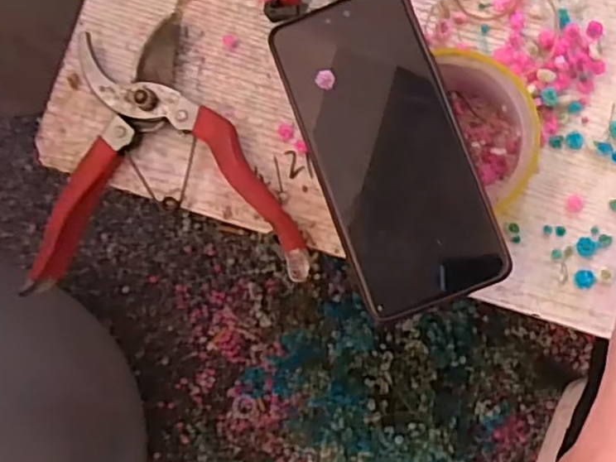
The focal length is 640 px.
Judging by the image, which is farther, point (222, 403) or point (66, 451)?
point (222, 403)

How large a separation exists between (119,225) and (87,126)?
0.694 meters

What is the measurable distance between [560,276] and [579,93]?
10.8 cm

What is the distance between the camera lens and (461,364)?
0.887 meters

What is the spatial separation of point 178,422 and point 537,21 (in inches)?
33.40

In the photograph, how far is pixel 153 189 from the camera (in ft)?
1.321

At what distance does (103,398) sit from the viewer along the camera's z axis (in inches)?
30.74

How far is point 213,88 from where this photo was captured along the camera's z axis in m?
0.409

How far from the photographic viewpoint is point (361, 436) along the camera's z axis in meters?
0.811

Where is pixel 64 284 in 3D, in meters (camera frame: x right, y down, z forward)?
(-0.372, 0.084, 1.089)

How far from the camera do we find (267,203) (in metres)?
0.371

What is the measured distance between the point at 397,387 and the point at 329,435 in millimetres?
108

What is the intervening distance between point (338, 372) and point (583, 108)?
574mm

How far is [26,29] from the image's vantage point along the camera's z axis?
2.744 feet

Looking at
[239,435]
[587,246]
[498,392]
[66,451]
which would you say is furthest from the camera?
[239,435]

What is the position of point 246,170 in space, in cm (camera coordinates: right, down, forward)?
(-3.3, -3.5, 37.9)

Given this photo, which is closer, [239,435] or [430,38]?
[430,38]

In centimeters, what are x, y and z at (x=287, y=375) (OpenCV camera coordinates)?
(-2.4, 19.3, 87.2)

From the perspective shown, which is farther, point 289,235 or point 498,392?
point 498,392

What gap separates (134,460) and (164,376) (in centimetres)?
17.0

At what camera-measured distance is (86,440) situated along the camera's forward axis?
718 millimetres

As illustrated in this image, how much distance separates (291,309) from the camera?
99.7 cm

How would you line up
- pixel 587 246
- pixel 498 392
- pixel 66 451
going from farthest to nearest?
pixel 498 392 > pixel 66 451 > pixel 587 246
